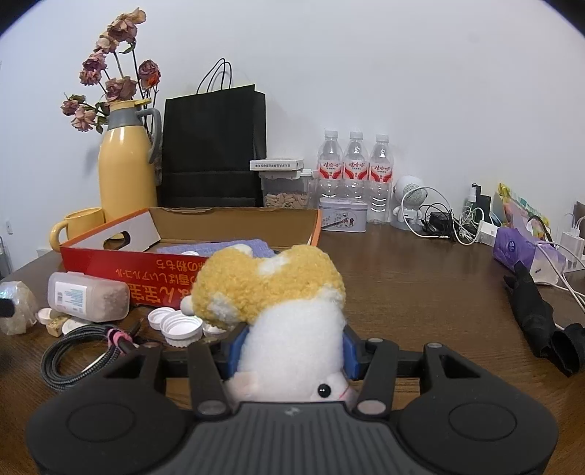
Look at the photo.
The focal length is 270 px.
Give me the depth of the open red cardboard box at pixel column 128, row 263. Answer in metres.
0.246
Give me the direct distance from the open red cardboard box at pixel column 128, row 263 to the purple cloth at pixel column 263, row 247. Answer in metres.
0.163
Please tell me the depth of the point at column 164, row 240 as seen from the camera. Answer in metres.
0.484
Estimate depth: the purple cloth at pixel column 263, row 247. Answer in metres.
0.336
